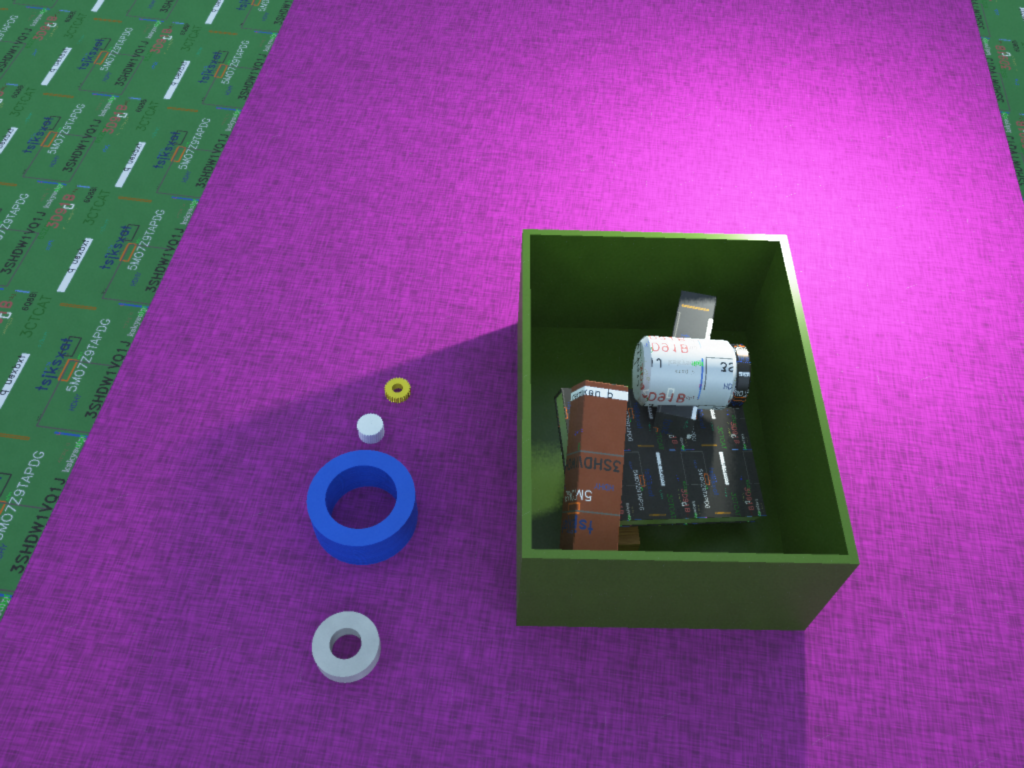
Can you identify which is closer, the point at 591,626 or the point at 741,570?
the point at 741,570

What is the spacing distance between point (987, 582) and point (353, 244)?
872 mm

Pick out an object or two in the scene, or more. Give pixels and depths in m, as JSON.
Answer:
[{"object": "gear", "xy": [396, 385], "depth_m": 1.107}, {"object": "cap", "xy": [370, 428], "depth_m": 1.056}]

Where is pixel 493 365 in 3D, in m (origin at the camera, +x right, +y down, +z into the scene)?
(-0.023, -0.023, 1.135)

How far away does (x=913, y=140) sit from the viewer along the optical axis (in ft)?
4.586

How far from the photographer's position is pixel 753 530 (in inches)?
39.88

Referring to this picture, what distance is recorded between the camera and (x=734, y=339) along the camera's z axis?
3.823 feet

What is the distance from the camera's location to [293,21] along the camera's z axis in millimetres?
1528

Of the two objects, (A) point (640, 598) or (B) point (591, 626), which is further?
(B) point (591, 626)

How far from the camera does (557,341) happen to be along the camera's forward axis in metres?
1.156

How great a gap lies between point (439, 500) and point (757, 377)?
414 mm

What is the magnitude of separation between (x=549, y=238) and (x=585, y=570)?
39.3 centimetres

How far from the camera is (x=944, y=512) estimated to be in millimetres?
1035

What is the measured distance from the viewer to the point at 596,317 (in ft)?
3.778

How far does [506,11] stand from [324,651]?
1.125 metres

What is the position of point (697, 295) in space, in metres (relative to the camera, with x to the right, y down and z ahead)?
(0.212, -0.101, 1.048)

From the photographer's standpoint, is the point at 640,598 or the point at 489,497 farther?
the point at 489,497

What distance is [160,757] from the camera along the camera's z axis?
0.865 m
